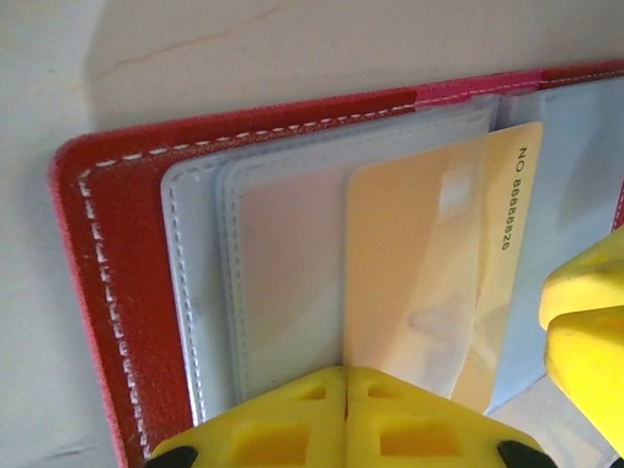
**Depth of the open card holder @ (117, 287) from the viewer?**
approx. 0.064 metres

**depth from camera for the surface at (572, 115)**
approx. 0.116 metres

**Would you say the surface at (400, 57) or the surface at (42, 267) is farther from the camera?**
the surface at (400, 57)

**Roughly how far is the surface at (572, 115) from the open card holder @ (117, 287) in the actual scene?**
approx. 0.110 metres

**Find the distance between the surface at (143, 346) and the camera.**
approx. 0.069 metres

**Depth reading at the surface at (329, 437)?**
approx. 0.067 metres

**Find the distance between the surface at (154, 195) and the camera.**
approx. 0.062 metres

